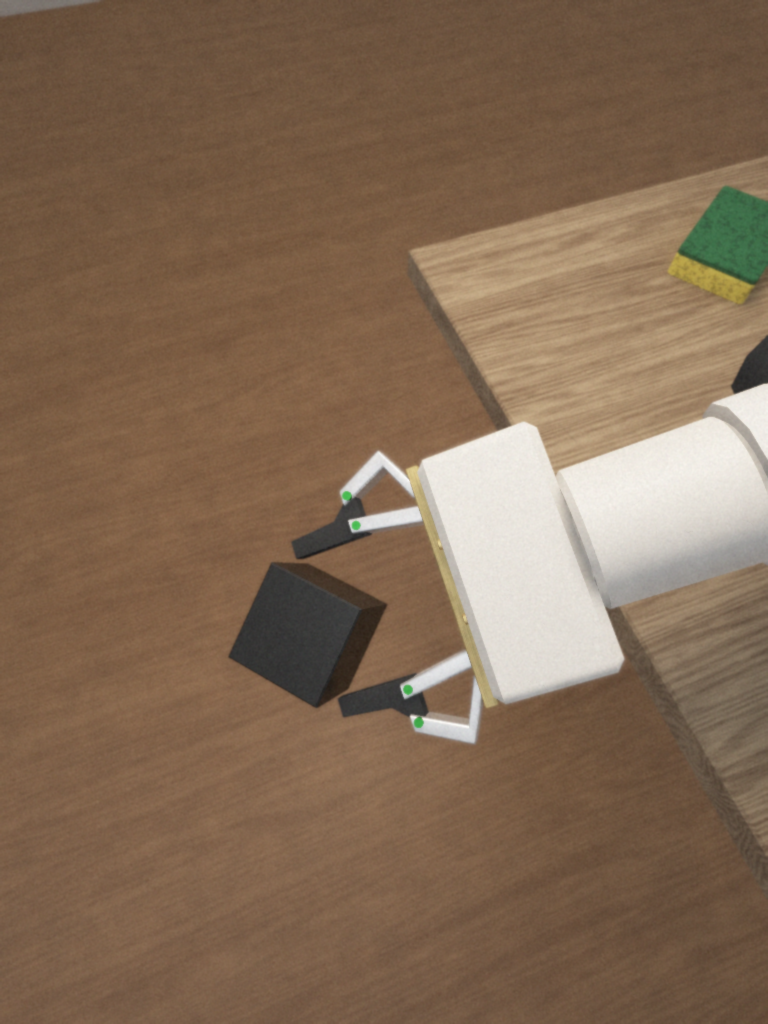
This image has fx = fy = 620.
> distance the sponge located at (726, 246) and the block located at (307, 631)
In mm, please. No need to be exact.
483 mm
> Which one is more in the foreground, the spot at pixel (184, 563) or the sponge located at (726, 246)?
The sponge located at (726, 246)
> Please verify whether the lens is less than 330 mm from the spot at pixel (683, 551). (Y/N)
Y
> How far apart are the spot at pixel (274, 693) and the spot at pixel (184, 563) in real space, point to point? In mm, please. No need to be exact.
346 mm
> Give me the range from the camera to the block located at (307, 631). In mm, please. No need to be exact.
275 mm
